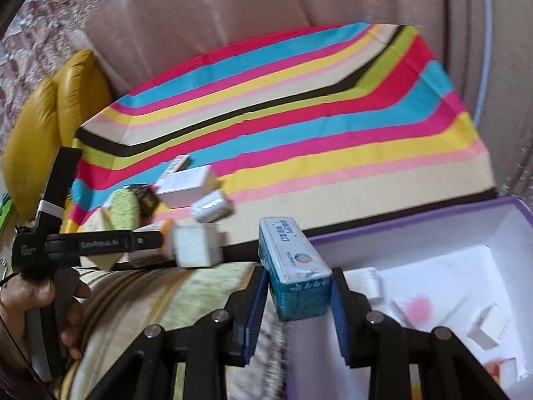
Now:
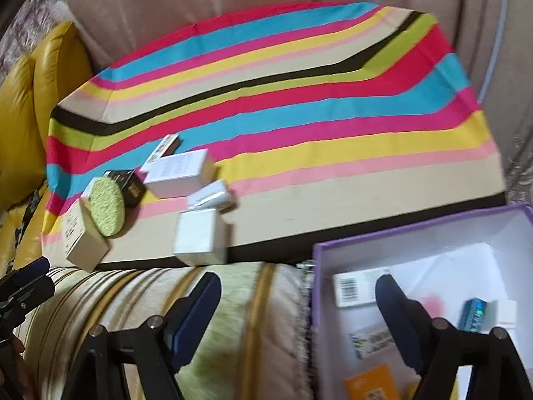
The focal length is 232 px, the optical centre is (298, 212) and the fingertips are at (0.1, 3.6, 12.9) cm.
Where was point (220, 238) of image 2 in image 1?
[214, 240]
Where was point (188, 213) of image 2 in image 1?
[190, 219]
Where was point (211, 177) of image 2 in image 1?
[212, 188]
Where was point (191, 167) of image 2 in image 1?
[195, 180]
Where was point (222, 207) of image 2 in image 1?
[220, 213]
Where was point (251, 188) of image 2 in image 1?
[247, 197]
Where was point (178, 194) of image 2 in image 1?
[186, 204]
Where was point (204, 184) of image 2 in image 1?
[205, 194]
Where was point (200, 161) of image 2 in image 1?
[203, 174]
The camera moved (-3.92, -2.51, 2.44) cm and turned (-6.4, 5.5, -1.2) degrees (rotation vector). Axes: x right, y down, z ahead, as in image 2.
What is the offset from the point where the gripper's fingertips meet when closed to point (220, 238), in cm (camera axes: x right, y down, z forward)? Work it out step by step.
Match in image 1: (214, 240)
Lens distortion: small
With the camera's turn undone = (214, 240) rotated by (6.4, -5.5, 1.2) degrees = (188, 212)
Disparity in x = 188 - 220 = -32 px
Pixels from centre = 188 - 298 = -110 px
Depth = (focal length * move right - pixels from centre * move ahead) / disparity = (232 * (-3.92) - (-110) * 2.44) / (-32) = (-909.44 - (-268.4)) / (-32) = -641.04 / (-32) = 20.0 cm
Right of the camera ~ -7.1 cm
Down from the camera ~ 2.4 cm
From the fingertips = (right, down, depth) - fingertips = (-7.1, 2.4, 20.0) - (0.1, 3.6, 12.9) = (-7.2, -1.2, 7.1) cm
Between the fingers? no
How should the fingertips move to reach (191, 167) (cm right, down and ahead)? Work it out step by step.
Match in image 1: (195, 180)
Lens distortion: large, but it mostly cancels out here
With the camera's turn undone = (195, 180) rotated by (6.4, -5.5, 1.2) degrees = (165, 148)
Disparity in x = 165 - 191 = -26 px
Pixels from centre = 165 - 298 = -133 px
Depth = (focal length * move right - pixels from centre * move ahead) / disparity = (232 * (-3.92) - (-133) * 2.44) / (-26) = (-909.44 - (-324.52)) / (-26) = -584.92 / (-26) = 22.5 cm
Right of the camera ~ -11.5 cm
Down from the camera ~ -4.8 cm
From the fingertips = (right, down, depth) - fingertips = (-11.5, -4.8, 22.5) - (0.1, 3.6, 12.9) = (-11.6, -8.4, 9.6) cm
Between the fingers? no
